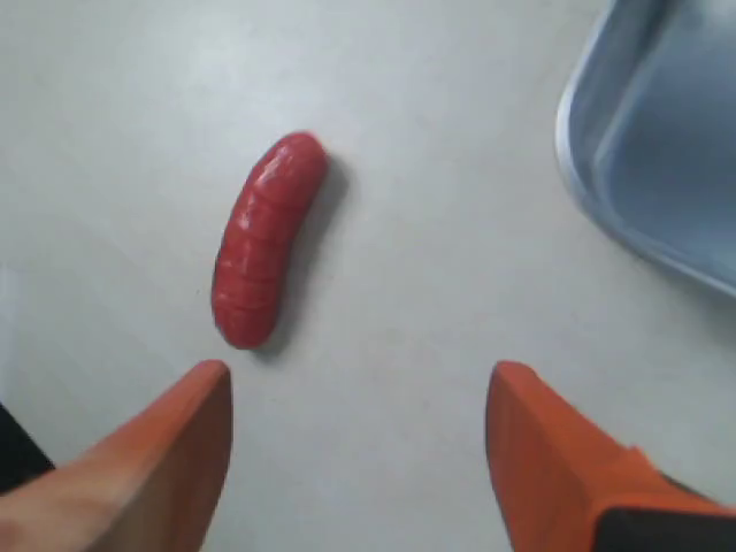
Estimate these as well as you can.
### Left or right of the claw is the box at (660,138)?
right

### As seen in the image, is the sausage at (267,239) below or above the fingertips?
above

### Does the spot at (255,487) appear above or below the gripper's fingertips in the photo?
below

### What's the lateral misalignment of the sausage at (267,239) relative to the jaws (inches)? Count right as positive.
-1.5

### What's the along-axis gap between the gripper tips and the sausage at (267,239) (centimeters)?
11.8

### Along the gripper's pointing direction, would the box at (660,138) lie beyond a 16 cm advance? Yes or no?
no

